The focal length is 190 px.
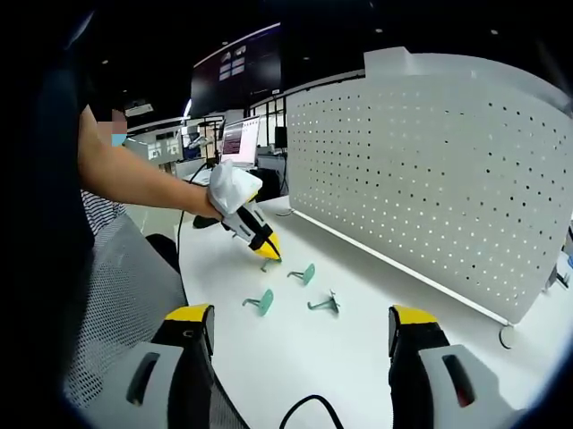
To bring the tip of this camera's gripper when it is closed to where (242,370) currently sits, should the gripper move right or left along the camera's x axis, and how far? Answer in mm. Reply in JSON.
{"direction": "left", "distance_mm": 79}

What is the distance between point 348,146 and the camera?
0.375m

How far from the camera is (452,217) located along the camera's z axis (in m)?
0.232

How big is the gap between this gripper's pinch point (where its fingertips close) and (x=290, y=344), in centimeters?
13.8

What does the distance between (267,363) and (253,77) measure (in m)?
0.858

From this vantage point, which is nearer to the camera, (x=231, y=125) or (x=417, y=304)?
(x=417, y=304)

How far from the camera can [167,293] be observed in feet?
0.837

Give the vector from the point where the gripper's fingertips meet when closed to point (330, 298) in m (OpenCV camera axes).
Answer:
(0.042, 0.074, 0.158)

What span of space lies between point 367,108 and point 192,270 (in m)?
0.485

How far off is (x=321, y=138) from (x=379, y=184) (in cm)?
18.6

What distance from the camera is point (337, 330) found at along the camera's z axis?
22.8 cm

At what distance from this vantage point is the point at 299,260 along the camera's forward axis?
1.272 feet

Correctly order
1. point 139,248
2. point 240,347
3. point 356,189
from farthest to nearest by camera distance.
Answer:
point 356,189 → point 139,248 → point 240,347

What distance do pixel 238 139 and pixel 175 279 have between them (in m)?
0.746

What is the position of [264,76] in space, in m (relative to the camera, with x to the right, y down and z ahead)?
(-0.127, -0.548, 0.564)

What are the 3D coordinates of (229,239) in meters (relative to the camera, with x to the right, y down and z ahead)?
(-0.176, 0.053, 0.466)

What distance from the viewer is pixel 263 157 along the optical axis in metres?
3.002

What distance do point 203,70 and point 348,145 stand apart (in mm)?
915

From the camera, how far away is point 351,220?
1.406 feet

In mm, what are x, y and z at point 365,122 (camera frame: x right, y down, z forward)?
(134, -191, 322)

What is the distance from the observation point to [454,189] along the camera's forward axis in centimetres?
22.0

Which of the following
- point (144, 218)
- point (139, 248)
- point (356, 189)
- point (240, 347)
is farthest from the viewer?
point (144, 218)

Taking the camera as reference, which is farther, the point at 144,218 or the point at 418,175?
the point at 144,218

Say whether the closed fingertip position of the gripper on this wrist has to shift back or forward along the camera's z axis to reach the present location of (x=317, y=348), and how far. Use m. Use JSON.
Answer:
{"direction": "forward", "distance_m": 0.076}

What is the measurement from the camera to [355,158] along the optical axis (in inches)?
14.56

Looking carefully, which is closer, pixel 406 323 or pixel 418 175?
pixel 406 323

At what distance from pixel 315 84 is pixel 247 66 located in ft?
13.307
